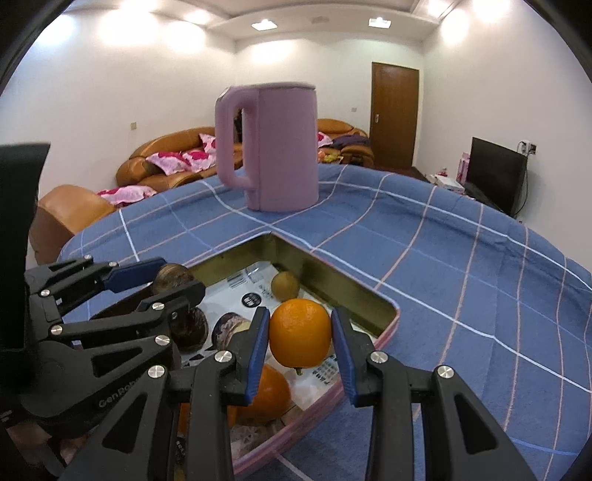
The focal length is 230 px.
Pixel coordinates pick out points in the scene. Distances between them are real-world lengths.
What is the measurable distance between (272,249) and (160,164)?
2282mm

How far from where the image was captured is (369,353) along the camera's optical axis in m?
0.078

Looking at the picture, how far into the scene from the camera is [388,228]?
0.317 m

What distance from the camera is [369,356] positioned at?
0.242 feet

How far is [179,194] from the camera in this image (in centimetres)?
38.5

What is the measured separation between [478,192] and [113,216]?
6.973 feet

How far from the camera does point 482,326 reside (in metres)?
0.165

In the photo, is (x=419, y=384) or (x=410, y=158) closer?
(x=419, y=384)

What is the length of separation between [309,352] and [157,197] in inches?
16.43

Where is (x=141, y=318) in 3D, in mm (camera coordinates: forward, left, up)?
(91, 79, -32)

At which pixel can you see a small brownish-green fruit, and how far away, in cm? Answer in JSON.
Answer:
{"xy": [285, 286], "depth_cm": 19.5}

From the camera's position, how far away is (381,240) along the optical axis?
0.962ft

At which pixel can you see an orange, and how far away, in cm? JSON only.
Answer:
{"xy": [300, 333], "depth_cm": 10.6}

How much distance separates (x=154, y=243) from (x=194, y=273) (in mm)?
165

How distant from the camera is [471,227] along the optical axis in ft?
0.853

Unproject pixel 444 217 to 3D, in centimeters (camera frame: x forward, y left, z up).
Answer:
(28.7, -21.9, 5.6)

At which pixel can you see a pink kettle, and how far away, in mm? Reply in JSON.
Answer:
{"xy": [276, 146], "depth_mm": 316}

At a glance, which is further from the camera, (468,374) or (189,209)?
(189,209)

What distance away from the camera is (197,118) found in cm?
283.9

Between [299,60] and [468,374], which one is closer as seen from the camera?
[468,374]

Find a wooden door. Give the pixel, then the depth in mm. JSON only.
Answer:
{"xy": [394, 115], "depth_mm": 3291}
